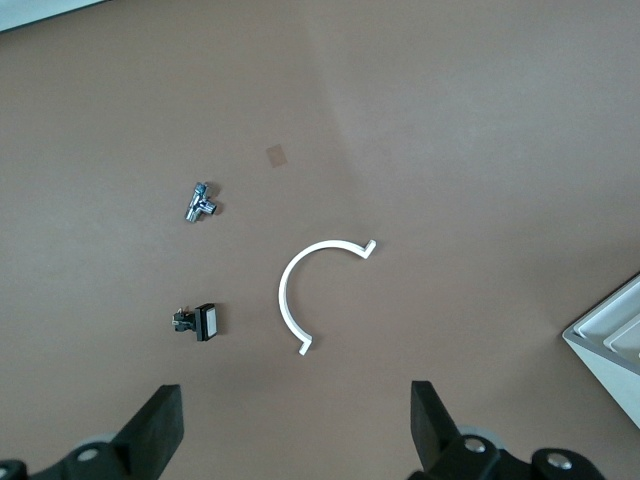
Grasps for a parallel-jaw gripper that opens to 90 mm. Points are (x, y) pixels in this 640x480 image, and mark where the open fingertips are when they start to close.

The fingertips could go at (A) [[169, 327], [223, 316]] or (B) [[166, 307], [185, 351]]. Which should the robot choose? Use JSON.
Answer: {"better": "A", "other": "slips"}

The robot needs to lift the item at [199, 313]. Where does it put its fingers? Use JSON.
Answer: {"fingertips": [[194, 299], [198, 343]]}

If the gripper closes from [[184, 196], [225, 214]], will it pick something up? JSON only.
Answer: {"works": true}

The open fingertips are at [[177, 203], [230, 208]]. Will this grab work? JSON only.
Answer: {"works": true}

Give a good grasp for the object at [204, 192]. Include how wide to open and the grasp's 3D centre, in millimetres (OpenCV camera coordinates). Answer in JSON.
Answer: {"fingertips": [[187, 198], [222, 212]], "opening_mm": 56, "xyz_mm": [-175, -58, 574]}

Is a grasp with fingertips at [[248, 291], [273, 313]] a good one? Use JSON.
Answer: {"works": false, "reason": "misses"}

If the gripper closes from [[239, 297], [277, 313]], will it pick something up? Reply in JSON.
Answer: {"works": false, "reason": "misses"}

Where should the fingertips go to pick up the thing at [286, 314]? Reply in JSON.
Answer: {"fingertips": [[282, 261], [299, 272]]}

